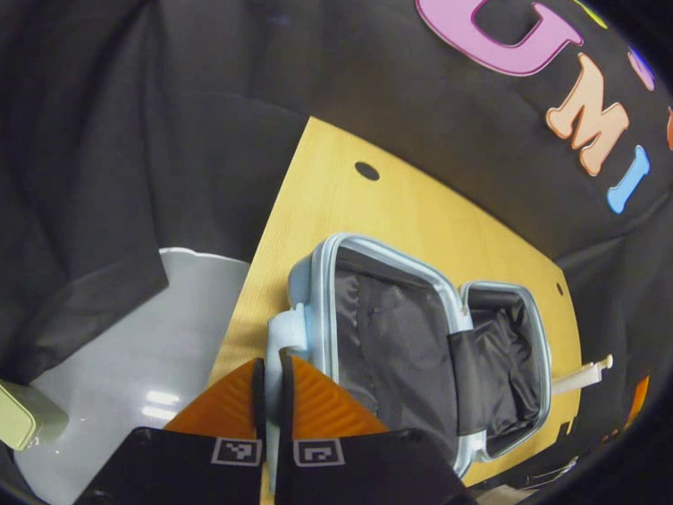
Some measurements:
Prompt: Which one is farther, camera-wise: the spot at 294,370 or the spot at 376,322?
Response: spot at 376,322

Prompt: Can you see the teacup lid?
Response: no

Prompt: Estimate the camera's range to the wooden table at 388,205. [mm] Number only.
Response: 489

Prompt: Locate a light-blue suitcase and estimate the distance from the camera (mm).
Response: 309,276, 220 mm

